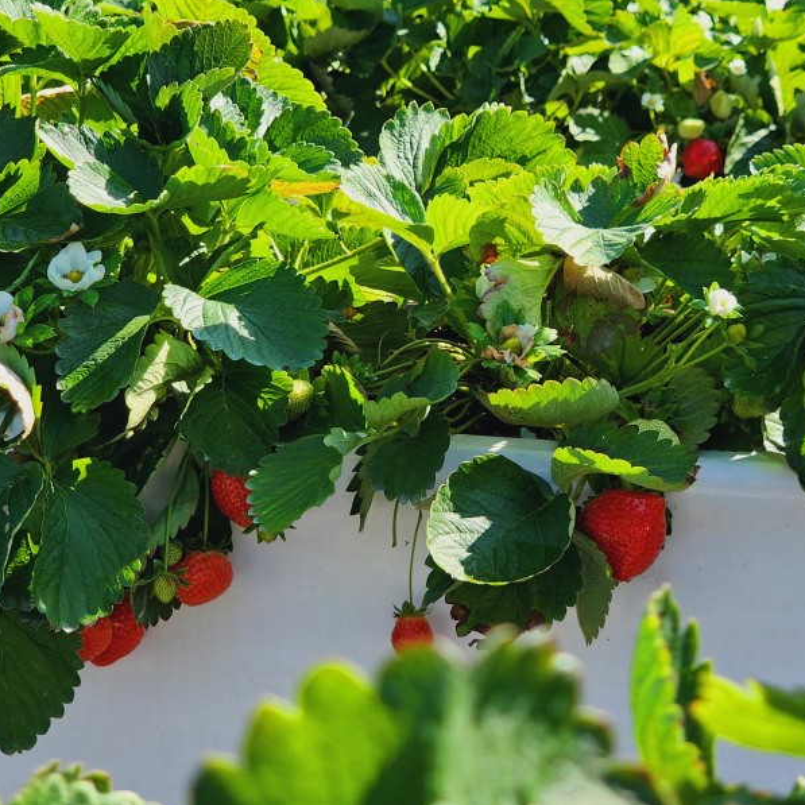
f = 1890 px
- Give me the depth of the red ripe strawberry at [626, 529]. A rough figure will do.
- About 78 cm.
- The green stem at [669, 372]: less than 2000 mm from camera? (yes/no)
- Yes
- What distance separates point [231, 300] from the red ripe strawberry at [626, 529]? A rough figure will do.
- I'd say 19 cm.
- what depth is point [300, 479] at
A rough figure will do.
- About 77 cm from the camera.
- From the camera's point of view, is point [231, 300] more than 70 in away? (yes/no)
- No
